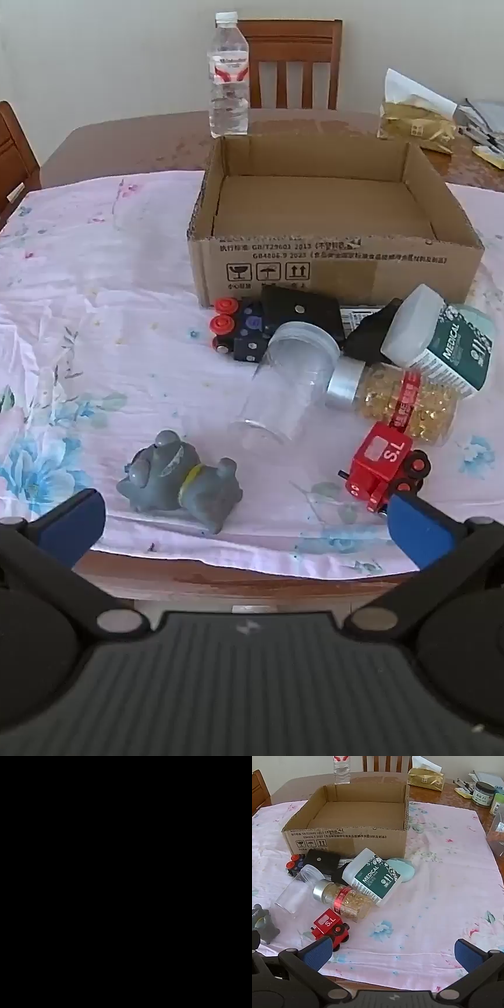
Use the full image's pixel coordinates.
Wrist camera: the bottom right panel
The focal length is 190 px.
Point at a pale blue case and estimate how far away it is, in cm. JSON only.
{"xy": [404, 870], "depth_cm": 34.1}
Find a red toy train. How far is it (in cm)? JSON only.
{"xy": [330, 925], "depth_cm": 26.4}
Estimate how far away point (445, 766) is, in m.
1.165
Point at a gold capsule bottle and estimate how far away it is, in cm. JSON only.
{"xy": [344, 899], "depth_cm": 27.3}
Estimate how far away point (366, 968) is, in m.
0.255
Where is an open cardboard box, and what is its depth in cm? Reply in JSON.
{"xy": [347, 839], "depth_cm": 33.4}
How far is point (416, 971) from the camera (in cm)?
25.6
